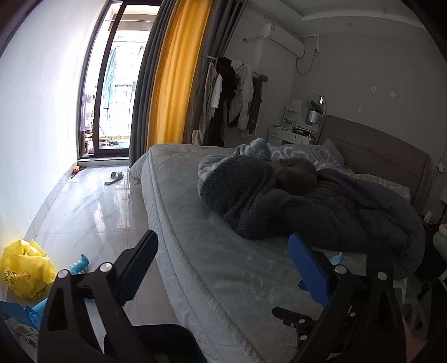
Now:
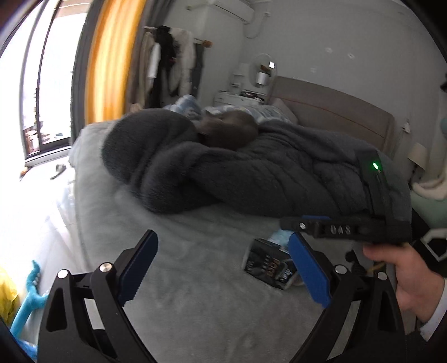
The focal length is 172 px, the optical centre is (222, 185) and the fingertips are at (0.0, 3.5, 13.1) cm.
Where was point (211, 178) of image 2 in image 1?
[291, 217]
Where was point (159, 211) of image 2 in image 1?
[250, 236]
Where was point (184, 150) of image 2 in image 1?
[277, 196]
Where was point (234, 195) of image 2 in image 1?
[303, 230]
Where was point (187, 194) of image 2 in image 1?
[270, 226]
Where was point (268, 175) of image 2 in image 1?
[326, 217]
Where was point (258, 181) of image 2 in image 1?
[320, 222]
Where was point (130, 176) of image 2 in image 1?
[228, 207]
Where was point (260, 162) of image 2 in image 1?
[321, 207]
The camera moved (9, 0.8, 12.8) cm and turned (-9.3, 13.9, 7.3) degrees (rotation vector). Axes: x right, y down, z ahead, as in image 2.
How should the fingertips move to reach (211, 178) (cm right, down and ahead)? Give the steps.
Match in image 1: (291, 217)
Lens distortion: too large to triangulate
Depth ~ 28.2 cm
Right of the camera = (x - centre x) * depth / focal length = (211 - 222) * 28.2 / 172 = -1.8 cm
Down from the camera = (y - centre y) * depth / focal length = (178 - 185) * 28.2 / 172 = -1.1 cm
Offset = (right, down, depth) - fingertips = (-1.8, -1.1, 28.2) - (0.0, 3.5, 13.1) = (-1.8, -4.6, 15.1) cm
Would closing now pinch that exact spot? no
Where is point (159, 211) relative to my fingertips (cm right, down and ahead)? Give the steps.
Match in image 1: (250, 236)
Lens distortion: too large to triangulate
Depth ~ 29.2 cm
Right of the camera ~ -11.2 cm
Down from the camera ~ 4.6 cm
Offset = (right, down, depth) - fingertips = (-11.2, 4.6, 29.2) - (0.0, 3.5, 13.1) = (-11.2, 1.1, 16.1) cm
Would closing now pinch that exact spot? no
